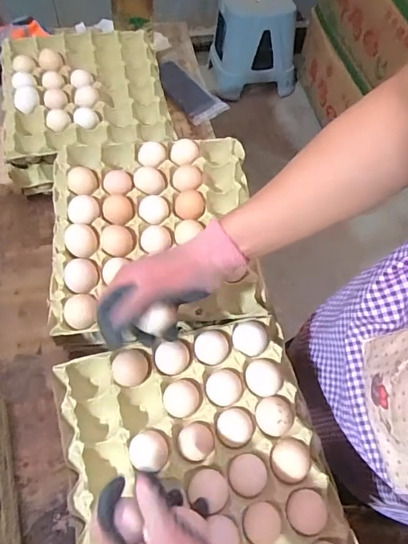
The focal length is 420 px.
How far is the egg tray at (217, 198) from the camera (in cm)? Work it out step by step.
Edge pixels: (49, 285), (265, 285)
True size ≈ 30.8 cm
Size in the image = 265 - 49 = 216 px
Distance = focal length × true size / size in the image = 420 × 30.8 / 216 = 59.9 cm
